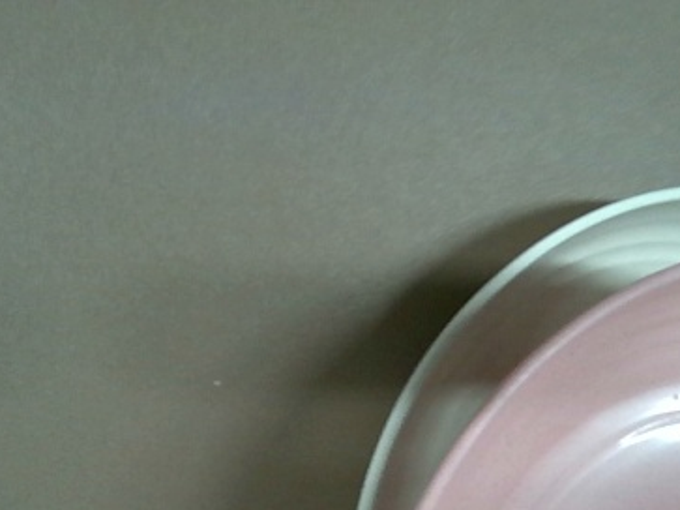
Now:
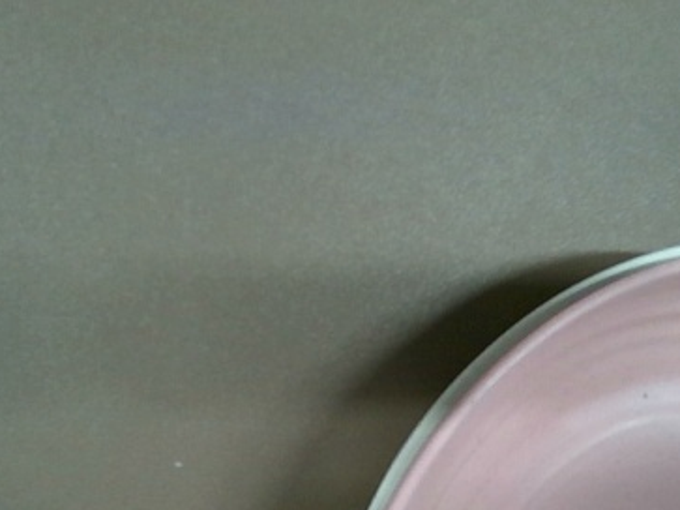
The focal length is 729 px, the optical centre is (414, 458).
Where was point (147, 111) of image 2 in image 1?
[193, 63]
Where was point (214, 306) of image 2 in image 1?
[250, 241]
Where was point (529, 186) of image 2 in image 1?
[529, 139]
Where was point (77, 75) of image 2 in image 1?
[133, 29]
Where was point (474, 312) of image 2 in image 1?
[480, 252]
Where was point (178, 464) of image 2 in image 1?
[216, 384]
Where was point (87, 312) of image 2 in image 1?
[138, 243]
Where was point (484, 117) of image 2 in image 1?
[490, 75]
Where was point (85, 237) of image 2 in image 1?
[137, 175]
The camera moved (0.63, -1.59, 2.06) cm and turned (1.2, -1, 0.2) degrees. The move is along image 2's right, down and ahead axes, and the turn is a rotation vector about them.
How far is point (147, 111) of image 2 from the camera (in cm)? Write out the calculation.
Same point in image 1: (193, 63)
Lens distortion: small
Without the rotation = (193, 63) rotated by (-1.2, 1, -0.2) degrees = (208, 85)
Parallax in x = 208 - 147 = 61 px
Pixels from centre = 208 - 414 = -206 px
Depth = (focal length * move right - pixels from centre * move ahead) / parallax = (729 * 0.63 - (-206) * 2.06) / 61 = (459.27 - (-424.36)) / 61 = 883.63 / 61 = 14.5 cm
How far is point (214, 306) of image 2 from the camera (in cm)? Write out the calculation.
Same point in image 1: (250, 241)
Lens distortion: small
Without the rotation = (250, 241) rotated by (-1.2, 1, -0.2) degrees = (264, 259)
Parallax in x = 264 - 214 = 50 px
Pixels from centre = 264 - 414 = -150 px
Depth = (focal length * move right - pixels from centre * move ahead) / parallax = (729 * 0.63 - (-150) * 2.06) / 50 = (459.27 - (-309)) / 50 = 768.27 / 50 = 15.4 cm
